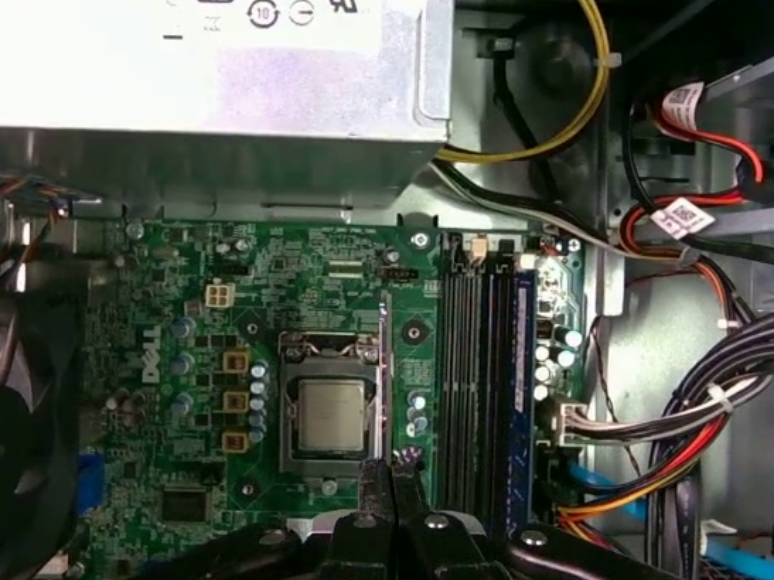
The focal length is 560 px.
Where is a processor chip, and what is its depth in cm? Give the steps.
Pixel: (333, 403)
Edge pixels: (331, 379), (331, 451)
Apparent size = 451 - 379 = 72 px
Physical size ≈ 3.3 cm
Distance = focal length · physical size / apparent size = 560 · 3.3 / 72 = 25.7 cm
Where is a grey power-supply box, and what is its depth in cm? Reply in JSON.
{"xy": [128, 58], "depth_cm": 11.9}
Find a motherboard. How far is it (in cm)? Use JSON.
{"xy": [266, 355], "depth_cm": 26.0}
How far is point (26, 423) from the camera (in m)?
0.175
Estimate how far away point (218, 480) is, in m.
0.255
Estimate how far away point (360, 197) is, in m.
0.231
